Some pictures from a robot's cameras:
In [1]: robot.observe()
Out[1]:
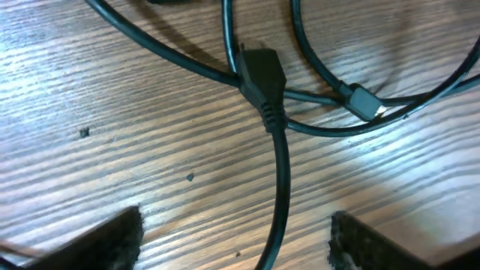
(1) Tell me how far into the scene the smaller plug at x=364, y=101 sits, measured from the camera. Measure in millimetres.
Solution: 147 millimetres
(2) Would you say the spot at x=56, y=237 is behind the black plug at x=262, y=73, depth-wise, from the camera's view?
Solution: Yes
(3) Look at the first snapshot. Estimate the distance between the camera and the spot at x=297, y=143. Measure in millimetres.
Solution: 155 millimetres
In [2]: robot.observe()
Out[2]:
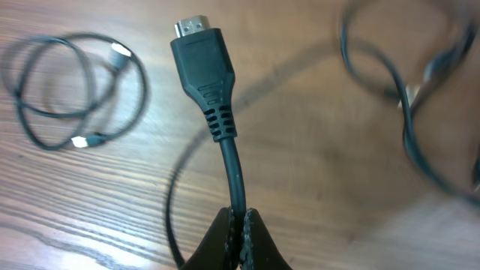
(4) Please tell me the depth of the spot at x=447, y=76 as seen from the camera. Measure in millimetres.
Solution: 281 millimetres
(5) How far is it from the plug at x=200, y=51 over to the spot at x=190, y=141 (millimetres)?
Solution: 211 millimetres
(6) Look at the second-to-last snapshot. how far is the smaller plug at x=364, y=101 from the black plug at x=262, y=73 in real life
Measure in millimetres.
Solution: 73 millimetres
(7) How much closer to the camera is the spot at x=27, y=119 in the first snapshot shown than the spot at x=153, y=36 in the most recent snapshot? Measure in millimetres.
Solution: 194 millimetres
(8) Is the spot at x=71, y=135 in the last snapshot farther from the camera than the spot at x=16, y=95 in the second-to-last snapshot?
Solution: Yes
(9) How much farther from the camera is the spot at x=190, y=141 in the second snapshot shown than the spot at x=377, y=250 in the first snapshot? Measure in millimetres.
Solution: 231 millimetres
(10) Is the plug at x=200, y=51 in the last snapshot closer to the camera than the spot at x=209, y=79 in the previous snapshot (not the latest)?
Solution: Yes
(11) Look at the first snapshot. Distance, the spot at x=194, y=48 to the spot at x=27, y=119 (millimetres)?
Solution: 89 millimetres
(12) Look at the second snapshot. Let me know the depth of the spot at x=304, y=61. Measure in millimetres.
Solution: 295 millimetres
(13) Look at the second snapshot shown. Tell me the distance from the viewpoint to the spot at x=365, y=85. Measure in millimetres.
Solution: 287 millimetres
